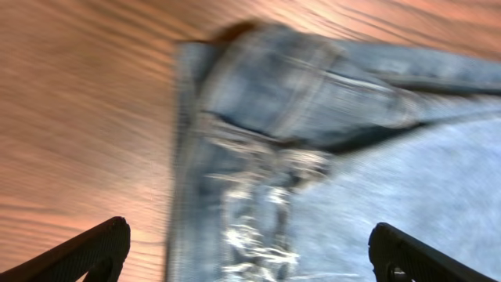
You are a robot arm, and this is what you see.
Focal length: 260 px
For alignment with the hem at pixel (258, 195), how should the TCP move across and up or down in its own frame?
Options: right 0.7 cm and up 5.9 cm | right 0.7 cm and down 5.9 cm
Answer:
right 0.7 cm and down 5.9 cm
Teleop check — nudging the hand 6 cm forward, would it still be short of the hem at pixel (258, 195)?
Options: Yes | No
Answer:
Yes
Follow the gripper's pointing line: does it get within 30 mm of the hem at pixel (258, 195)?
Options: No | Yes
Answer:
No
